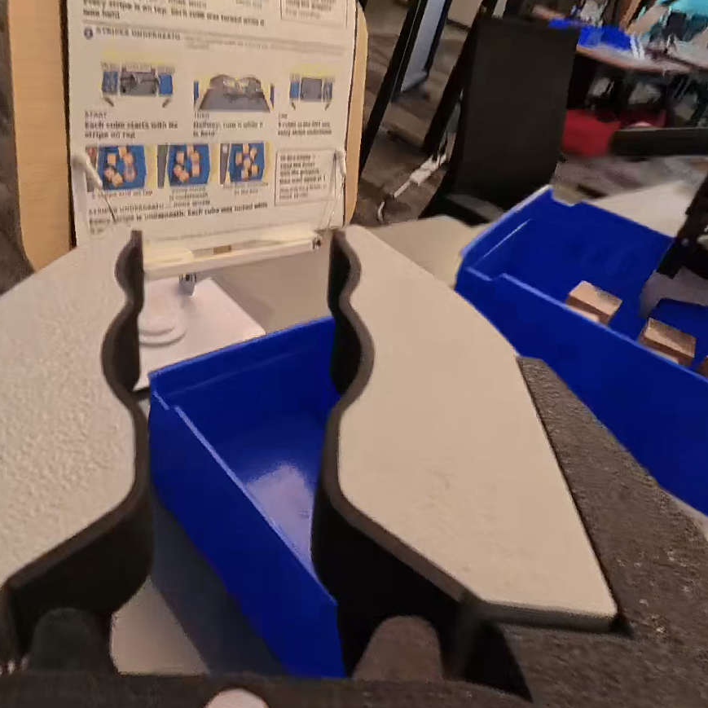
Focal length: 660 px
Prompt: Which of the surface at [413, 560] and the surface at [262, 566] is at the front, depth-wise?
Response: the surface at [413, 560]

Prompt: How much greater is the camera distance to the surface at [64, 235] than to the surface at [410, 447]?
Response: 0.339m

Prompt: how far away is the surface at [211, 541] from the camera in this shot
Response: 0.445m

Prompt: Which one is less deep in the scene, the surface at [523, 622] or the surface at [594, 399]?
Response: the surface at [523, 622]

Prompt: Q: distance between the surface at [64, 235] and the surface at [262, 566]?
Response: 0.252m

